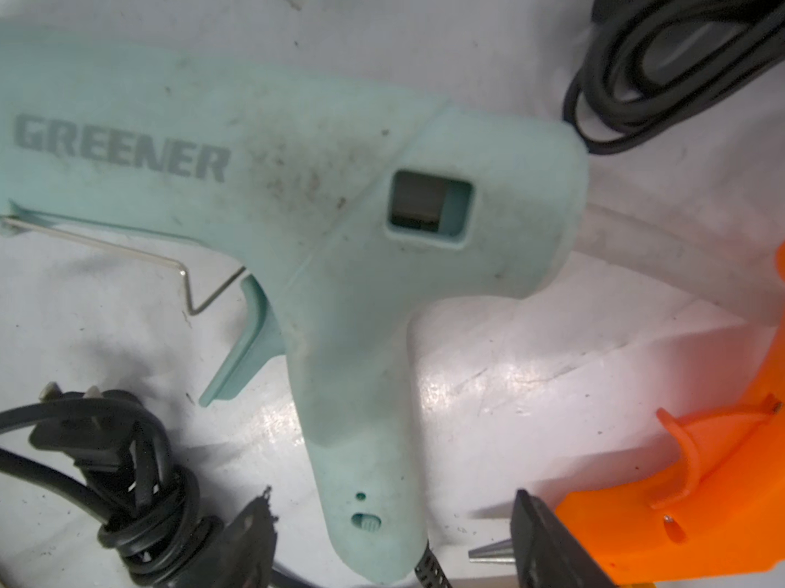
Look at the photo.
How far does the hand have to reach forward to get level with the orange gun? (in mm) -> 9 mm
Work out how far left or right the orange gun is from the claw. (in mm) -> 105 mm to the right
